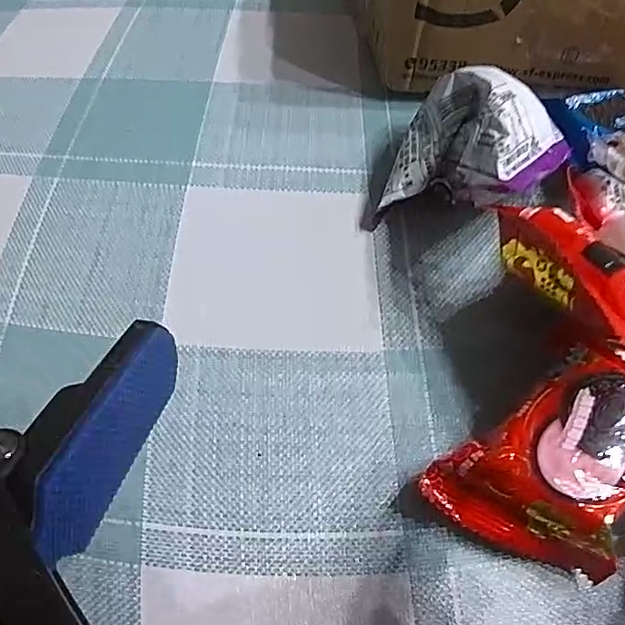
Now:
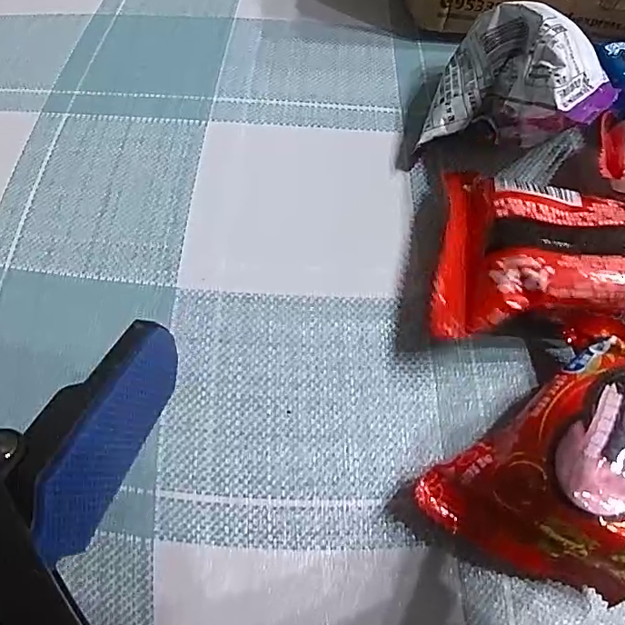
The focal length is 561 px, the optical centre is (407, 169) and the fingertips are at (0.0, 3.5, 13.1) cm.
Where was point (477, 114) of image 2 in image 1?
[433, 178]
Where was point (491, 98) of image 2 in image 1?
[445, 163]
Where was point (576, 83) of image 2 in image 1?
[523, 148]
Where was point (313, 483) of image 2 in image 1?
[281, 518]
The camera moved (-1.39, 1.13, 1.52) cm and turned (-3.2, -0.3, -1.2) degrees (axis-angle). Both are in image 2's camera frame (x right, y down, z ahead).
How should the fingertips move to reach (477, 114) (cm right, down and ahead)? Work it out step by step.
Same point in image 1: (433, 178)
Lens distortion: small
Corrected for the turn = (433, 178) rotated by (3.2, 0.3, 1.2) degrees = (436, 147)
Parallax in x = 436 - 477 = -41 px
Pixels from centre = 436 - 407 = 29 px
Depth = (focal length · move right - pixels from centre · move ahead) / parallax = (561 · (-1.39) - 29 · 1.52) / (-41) = (-779.79 - 44.08) / (-41) = -823.87 / (-41) = 20.1 cm
Right of the camera = (x - centre x) · depth / focal length = (477 - 407) · 20.1 / 561 = 2.5 cm
Down from the camera = (y - centre y) · depth / focal length = (114 - 169) · 20.1 / 561 = -2.0 cm
From the fingertips = (right, down, depth) - fingertips = (2.5, -2.0, 20.1) - (0.0, 3.5, 13.1) = (2.5, -5.5, 7.0) cm
Between the fingers? no
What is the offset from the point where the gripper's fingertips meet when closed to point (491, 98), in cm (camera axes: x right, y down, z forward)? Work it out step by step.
Same point in image 1: (445, 163)
Lens distortion: small
Corrected for the turn = (445, 163) rotated by (3.2, 0.3, 1.2) degrees = (448, 132)
Parallax in x = 448 - 491 = -43 px
Pixels from centre = 448 - 407 = 41 px
Depth = (focal length · move right - pixels from centre · move ahead) / parallax = (561 · (-1.39) - 41 · 1.52) / (-43) = (-779.79 - 62.32) / (-43) = -842.11 / (-43) = 19.6 cm
Right of the camera = (x - centre x) · depth / focal length = (491 - 407) · 19.6 / 561 = 2.9 cm
Down from the camera = (y - centre y) · depth / focal length = (98 - 169) · 19.6 / 561 = -2.5 cm
From the fingertips = (right, down, depth) - fingertips = (2.9, -2.5, 19.6) - (0.0, 3.5, 13.1) = (2.9, -6.0, 6.5) cm
Between the fingers? no
